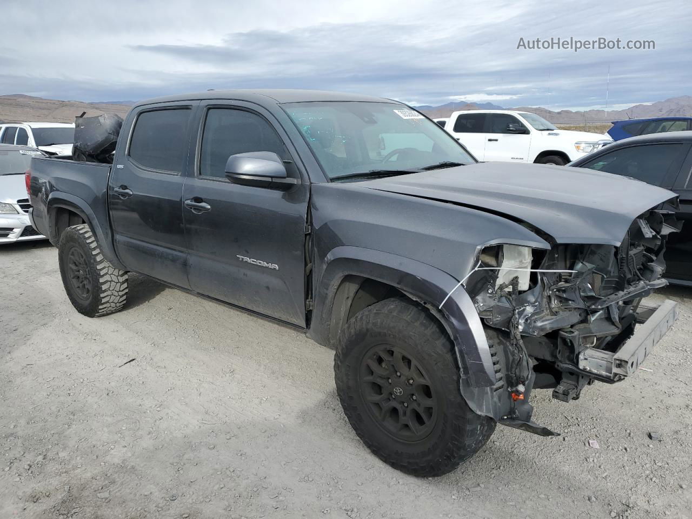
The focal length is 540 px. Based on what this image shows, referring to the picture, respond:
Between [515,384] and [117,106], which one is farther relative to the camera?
[117,106]

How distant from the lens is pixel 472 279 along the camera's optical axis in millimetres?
2373

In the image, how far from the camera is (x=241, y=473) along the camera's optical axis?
2.82 m

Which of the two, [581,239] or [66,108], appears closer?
[581,239]

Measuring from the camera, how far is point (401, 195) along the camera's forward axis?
8.96 feet

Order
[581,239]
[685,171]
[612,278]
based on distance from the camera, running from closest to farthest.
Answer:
[581,239], [612,278], [685,171]

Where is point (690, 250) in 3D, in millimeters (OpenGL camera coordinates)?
(3061, 84, -4789)

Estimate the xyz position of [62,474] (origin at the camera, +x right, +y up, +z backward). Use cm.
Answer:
(-149, -113, -283)

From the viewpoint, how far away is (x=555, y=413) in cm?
334

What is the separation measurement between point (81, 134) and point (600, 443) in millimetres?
5111

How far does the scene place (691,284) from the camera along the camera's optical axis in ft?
15.9

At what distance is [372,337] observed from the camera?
2.70 m

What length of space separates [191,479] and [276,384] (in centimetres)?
107

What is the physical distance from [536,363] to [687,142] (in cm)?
362

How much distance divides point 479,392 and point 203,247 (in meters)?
2.16

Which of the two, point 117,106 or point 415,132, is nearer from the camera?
point 415,132

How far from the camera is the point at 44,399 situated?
3594 mm

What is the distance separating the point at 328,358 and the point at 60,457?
1882 millimetres

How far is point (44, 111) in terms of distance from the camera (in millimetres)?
65562

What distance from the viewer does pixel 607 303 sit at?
247 centimetres

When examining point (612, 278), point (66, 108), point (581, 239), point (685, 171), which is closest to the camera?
point (581, 239)

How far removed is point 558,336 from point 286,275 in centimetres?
153

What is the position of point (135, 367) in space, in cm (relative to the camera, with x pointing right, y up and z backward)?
(-159, -82, -406)
